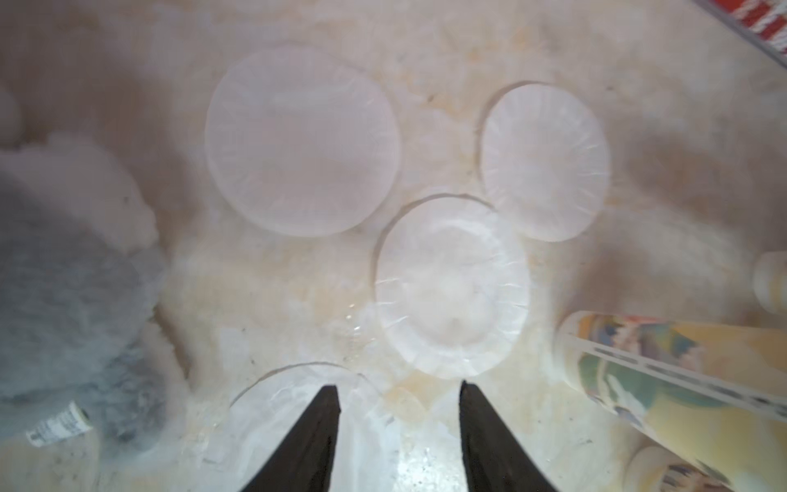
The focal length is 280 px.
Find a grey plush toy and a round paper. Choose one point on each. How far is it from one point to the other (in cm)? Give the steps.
Grey plush toy: at (80, 253), depth ≈ 10.5 cm
Round paper: at (304, 147), depth ≈ 17.8 cm
Gap in the image plane ≈ 8.6 cm
Depth gap = 17.8 - 10.5 = 7.3 cm
Total distance = sqrt(gap in the image plane^2 + depth gap^2) = sqrt(8.6^2 + 7.3^2) = 11.3 cm
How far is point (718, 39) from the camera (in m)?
0.288
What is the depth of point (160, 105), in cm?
16.2
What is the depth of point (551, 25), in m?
0.235
